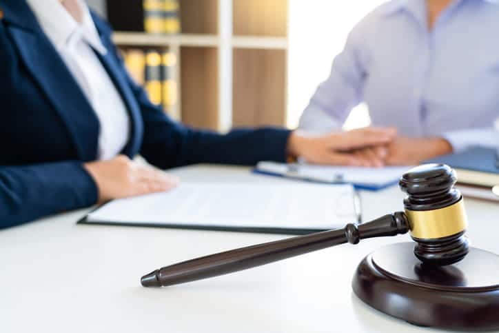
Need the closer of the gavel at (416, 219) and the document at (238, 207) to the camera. The gavel.
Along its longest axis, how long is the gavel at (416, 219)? 0.259 meters.
